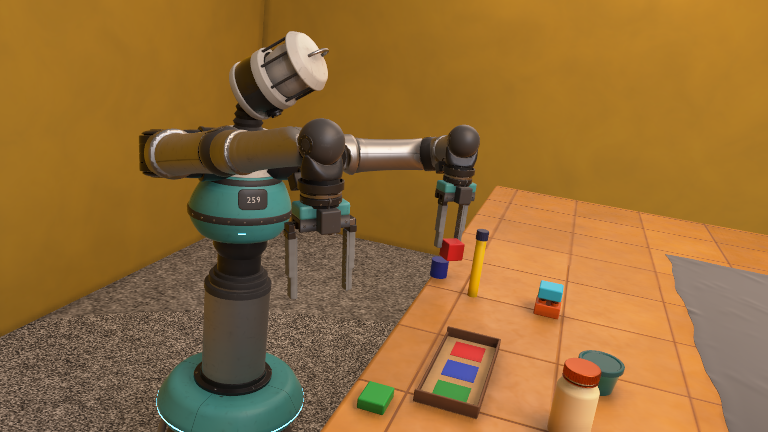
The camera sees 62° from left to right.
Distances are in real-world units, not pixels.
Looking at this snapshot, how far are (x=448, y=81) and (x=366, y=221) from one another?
3.236 feet

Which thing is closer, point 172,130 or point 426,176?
point 172,130

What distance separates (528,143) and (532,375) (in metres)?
2.58

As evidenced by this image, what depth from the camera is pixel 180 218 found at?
3385 millimetres

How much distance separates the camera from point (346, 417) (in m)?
0.91

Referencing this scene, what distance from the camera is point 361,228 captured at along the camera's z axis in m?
3.95

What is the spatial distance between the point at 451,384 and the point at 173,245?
2657mm

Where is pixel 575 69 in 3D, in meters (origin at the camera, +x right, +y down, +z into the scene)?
(1.008, -0.771, 3.346)

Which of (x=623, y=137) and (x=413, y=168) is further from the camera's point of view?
(x=623, y=137)

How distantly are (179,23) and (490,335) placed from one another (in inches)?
97.47

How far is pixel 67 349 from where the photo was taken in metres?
2.37

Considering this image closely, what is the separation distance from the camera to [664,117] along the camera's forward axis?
3.27 m

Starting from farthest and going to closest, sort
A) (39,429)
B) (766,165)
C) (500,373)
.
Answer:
1. (766,165)
2. (39,429)
3. (500,373)

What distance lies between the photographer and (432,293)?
1.37 metres

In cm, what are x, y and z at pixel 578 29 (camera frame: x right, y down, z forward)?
(100.8, -96.7, 329.4)

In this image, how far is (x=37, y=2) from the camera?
7.429 ft

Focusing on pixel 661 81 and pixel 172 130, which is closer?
pixel 172 130

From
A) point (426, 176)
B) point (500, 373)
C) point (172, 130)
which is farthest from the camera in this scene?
point (426, 176)

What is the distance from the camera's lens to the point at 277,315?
2834 mm

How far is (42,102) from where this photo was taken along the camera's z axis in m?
2.37

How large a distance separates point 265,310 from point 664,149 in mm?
2552

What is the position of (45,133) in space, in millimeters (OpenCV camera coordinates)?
(-1286, -313, 2413)

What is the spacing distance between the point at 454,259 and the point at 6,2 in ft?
5.94
